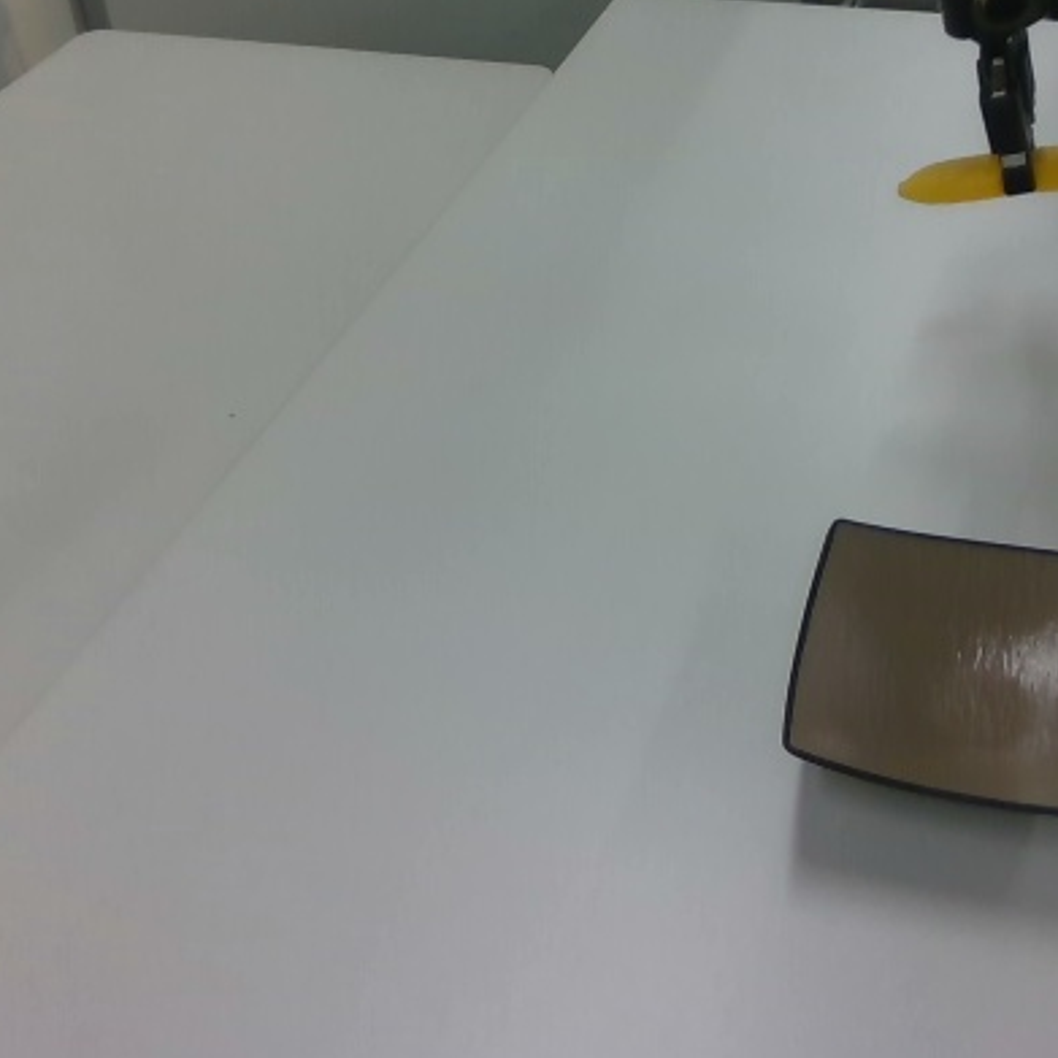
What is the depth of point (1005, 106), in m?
1.16
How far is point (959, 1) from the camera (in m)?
1.17
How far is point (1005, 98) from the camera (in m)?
1.16
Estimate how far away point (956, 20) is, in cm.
117.7
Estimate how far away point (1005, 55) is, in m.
1.17
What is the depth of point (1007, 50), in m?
1.17
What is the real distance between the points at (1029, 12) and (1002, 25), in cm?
2.1
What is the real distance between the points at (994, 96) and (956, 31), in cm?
5.8
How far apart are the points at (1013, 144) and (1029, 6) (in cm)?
9.8
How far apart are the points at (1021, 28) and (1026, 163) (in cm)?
10.8
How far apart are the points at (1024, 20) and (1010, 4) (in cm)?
1.7
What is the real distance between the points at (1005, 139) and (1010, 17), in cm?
8.8
